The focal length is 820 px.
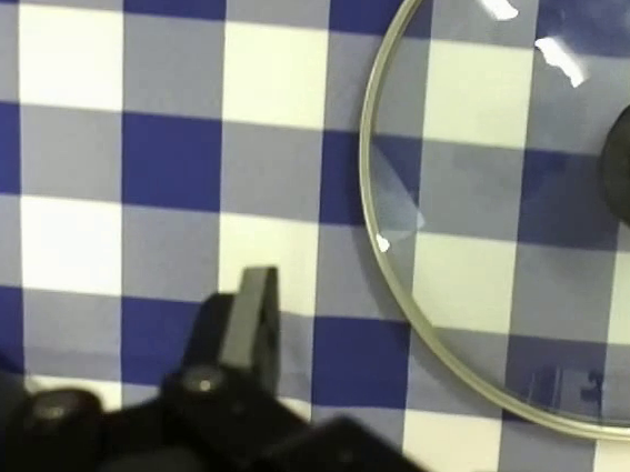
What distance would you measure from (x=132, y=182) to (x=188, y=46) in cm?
6.4

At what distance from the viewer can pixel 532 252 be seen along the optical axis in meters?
0.351

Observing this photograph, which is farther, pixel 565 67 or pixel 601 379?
pixel 601 379

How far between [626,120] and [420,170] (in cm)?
8.6

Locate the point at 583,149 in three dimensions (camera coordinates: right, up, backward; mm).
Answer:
(114, 37, -341)

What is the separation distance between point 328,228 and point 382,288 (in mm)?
36

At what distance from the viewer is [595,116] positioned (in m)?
0.338

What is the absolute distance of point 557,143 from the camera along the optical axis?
0.341m

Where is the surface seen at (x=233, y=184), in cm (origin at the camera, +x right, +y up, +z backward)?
(-3.5, 2.2, -35.6)

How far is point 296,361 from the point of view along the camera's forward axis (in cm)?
37.0

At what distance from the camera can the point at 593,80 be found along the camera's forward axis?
0.335m

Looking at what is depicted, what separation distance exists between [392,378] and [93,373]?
136mm

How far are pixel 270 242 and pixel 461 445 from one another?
0.418 feet

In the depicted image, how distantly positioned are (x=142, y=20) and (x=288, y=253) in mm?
117

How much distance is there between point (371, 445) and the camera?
0.095 m

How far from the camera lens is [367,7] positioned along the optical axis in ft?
1.107

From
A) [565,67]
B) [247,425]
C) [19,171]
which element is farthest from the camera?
[19,171]

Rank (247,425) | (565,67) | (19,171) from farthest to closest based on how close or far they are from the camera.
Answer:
(19,171), (565,67), (247,425)

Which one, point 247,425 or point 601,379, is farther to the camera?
point 601,379

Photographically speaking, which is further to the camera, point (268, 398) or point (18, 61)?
point (18, 61)

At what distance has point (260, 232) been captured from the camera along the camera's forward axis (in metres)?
0.359

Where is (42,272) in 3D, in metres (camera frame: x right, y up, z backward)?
(-0.121, -0.016, -0.369)

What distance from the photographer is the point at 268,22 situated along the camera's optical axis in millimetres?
341
